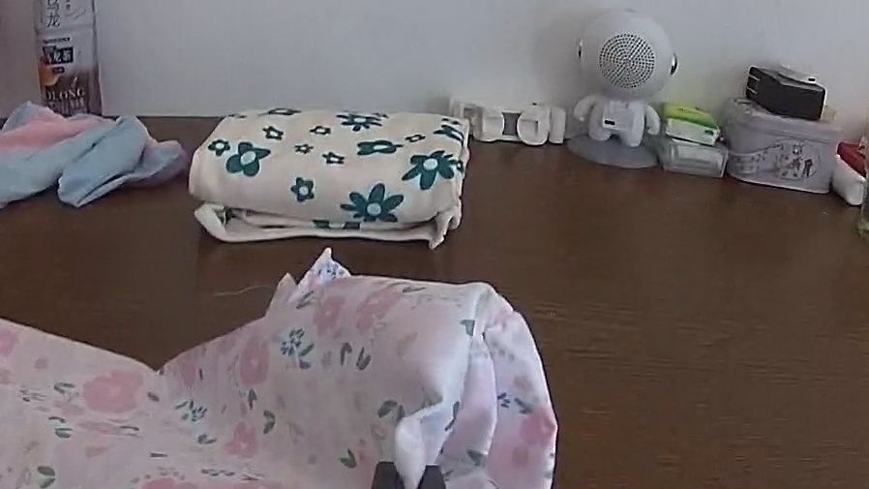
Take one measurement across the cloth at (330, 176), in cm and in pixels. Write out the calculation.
Physical span ≈ 16.5 cm
Edge pixels: (191, 172), (463, 180)
Apparent span = √((463 − 191)² + (180 − 172)²) = 272 px
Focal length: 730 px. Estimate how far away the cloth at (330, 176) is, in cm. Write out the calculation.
Distance from the camera = focal length × physical span ÷ apparent span = 730 × 16.5 ÷ 272 = 44.3 cm
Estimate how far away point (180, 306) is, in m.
0.364
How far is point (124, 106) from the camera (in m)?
0.699
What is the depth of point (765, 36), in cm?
59.4
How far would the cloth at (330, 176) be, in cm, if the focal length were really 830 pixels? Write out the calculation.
Distance from the camera = focal length × physical span ÷ apparent span = 830 × 16.5 ÷ 272 = 50.3 cm
